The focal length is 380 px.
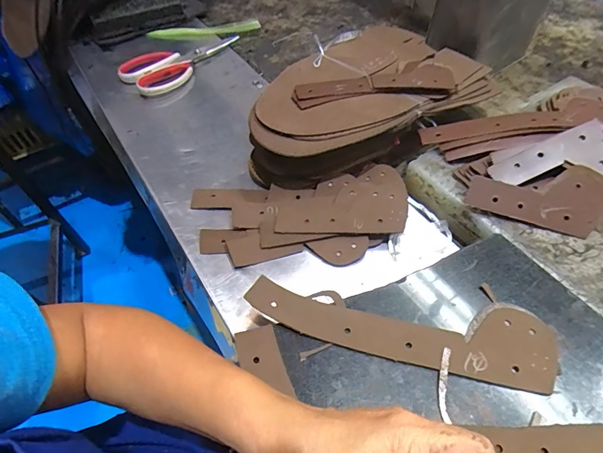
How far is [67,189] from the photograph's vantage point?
4.812 feet

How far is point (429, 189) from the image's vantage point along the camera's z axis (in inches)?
16.79

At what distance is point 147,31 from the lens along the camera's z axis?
0.706 metres

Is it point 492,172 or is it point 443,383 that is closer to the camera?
point 443,383

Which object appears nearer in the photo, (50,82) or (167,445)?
(167,445)

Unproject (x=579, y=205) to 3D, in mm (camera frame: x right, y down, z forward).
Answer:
(264, -20, 360)

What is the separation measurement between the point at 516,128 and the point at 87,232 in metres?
1.513

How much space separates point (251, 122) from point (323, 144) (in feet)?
0.306

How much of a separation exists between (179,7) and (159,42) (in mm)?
89

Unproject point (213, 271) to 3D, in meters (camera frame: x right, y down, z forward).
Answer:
(-0.089, 0.046, 0.386)

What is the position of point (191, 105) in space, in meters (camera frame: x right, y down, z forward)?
(-0.166, -0.183, 0.573)

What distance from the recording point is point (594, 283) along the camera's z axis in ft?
1.092

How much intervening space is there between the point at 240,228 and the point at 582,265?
33.2 centimetres

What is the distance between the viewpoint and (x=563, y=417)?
266 mm

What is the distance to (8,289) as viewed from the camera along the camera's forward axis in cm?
25.8

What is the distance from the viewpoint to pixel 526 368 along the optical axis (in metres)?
0.284

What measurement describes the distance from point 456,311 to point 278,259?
0.180m

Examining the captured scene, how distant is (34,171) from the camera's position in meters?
1.340

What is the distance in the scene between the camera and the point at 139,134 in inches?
21.11

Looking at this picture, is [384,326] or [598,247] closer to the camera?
[384,326]

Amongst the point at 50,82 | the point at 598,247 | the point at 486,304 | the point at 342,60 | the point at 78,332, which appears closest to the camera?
the point at 78,332

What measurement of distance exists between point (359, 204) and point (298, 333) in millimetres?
164

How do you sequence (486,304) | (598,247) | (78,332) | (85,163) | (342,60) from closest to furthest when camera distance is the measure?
(78,332)
(486,304)
(598,247)
(342,60)
(85,163)
